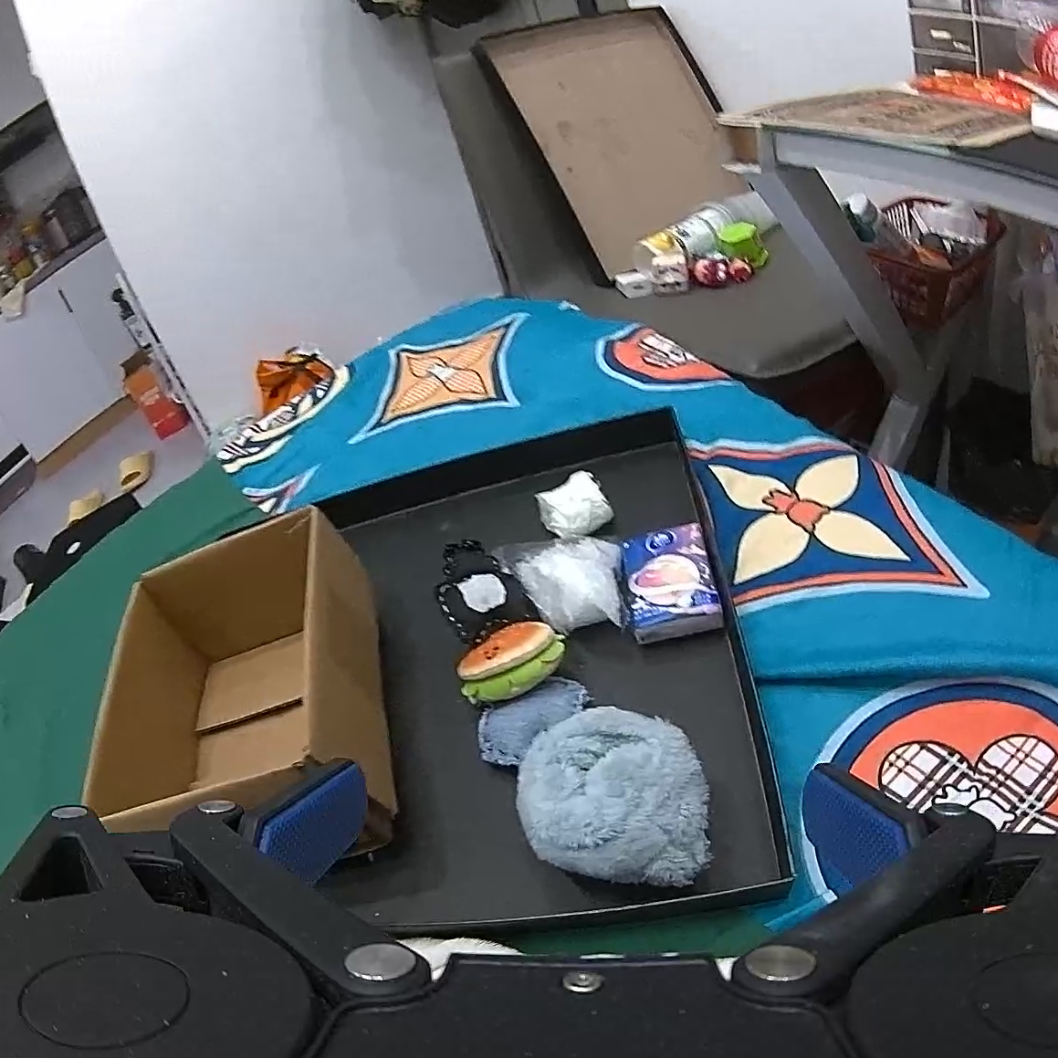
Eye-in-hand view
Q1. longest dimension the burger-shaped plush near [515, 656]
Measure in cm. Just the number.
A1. 6.2

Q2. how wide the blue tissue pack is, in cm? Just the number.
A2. 5.2

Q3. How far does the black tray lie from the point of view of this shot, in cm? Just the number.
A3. 33.8

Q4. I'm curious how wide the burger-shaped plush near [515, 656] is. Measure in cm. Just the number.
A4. 3.8

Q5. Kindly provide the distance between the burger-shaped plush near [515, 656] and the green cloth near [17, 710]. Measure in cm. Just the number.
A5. 60.5

